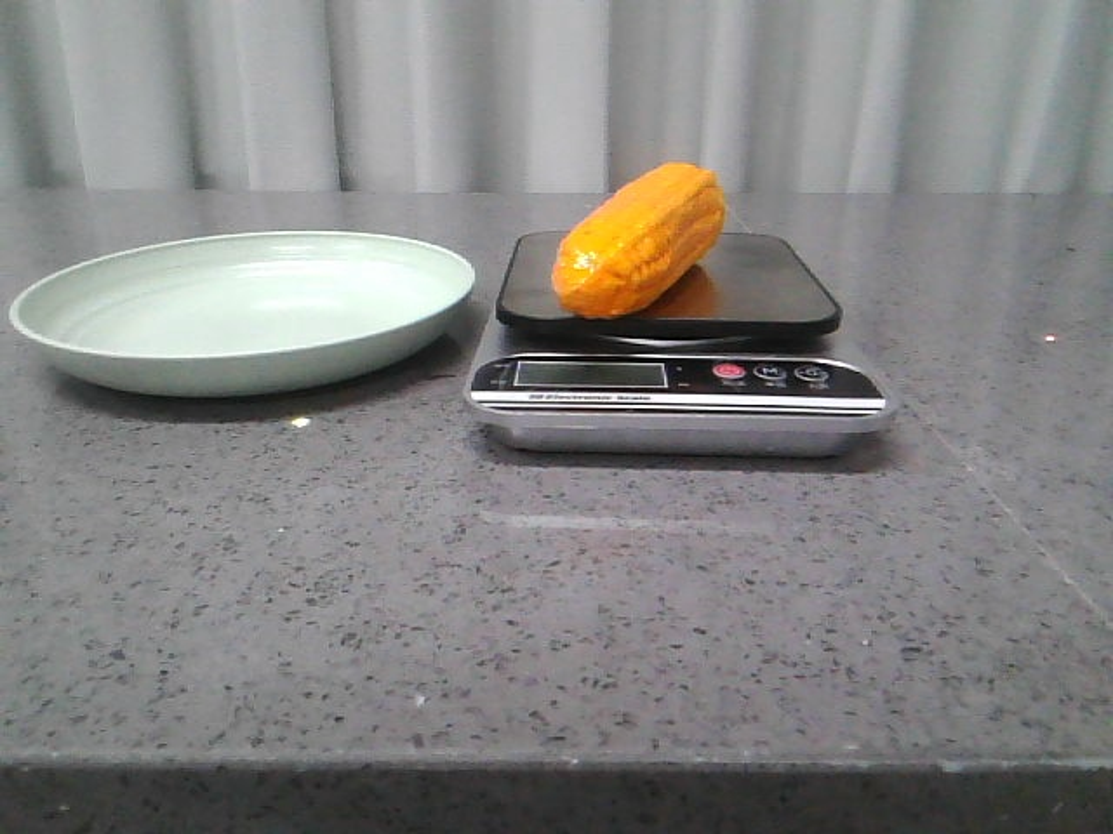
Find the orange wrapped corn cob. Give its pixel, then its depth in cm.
(640, 235), 31.0 cm
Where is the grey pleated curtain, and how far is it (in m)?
(99, 98), 0.734 m
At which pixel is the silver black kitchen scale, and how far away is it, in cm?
(668, 330), 32.3 cm
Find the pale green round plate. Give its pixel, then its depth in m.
(143, 318), 0.425 m
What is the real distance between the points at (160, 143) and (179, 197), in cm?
4.8
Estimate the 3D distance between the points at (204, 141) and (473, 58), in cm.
27.2
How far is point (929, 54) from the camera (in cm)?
79.5
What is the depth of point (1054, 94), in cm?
72.8
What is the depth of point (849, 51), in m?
0.771
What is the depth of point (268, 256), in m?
0.482
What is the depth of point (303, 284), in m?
0.475
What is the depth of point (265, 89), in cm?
73.0
